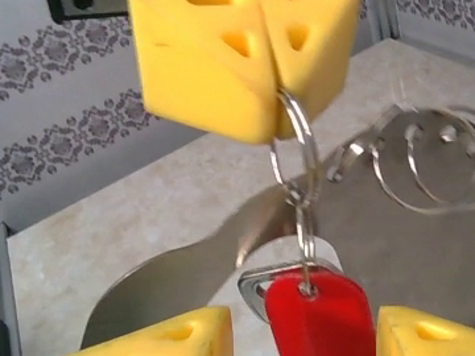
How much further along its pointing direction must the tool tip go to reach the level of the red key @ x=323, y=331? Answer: approximately 19 mm
